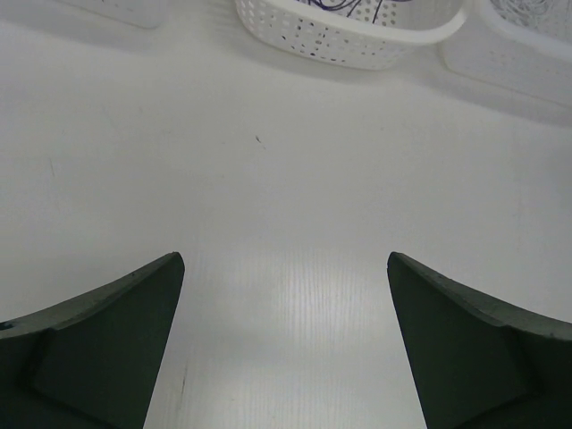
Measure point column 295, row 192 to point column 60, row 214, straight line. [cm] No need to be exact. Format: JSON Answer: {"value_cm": 21}
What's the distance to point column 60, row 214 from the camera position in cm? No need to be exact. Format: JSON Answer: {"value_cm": 30}
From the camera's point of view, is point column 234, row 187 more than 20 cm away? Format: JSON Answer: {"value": true}
